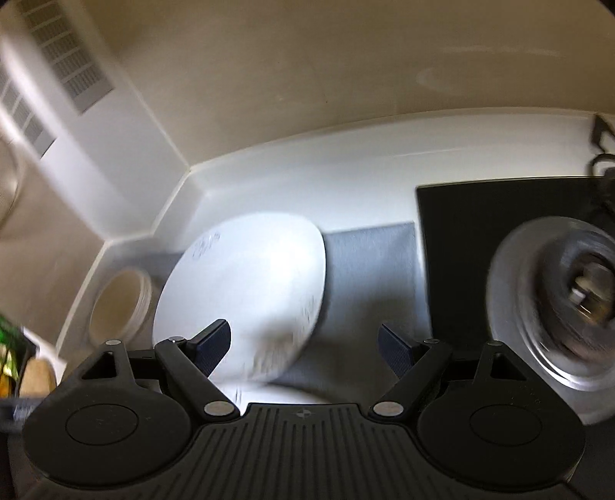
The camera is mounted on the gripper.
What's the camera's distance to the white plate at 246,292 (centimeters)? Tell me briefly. I'd say 29.3 cm.
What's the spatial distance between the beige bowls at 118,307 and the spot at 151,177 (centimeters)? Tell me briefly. Roughly 19.6 cm.
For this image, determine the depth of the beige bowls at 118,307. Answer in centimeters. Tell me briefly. Around 31.7 cm.
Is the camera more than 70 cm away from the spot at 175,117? No
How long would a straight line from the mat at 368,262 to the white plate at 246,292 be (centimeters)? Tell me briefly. About 12.6 cm.
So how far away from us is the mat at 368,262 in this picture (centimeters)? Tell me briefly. Its depth is about 26.7 cm.
